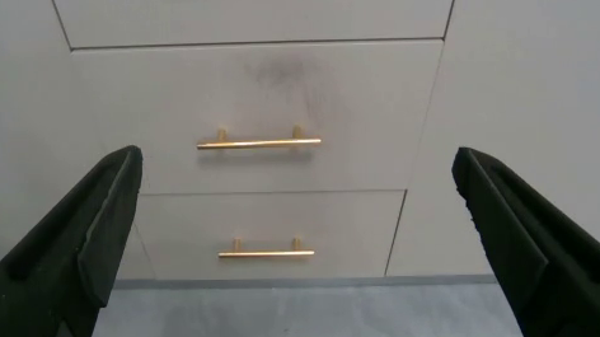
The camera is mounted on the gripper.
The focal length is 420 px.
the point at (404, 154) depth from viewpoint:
55.5cm.
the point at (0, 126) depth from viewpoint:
48.5cm.
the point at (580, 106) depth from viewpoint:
51.1cm.
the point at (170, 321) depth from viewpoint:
73.9cm.
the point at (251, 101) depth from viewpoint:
48.2cm.
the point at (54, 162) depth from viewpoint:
52.8cm.
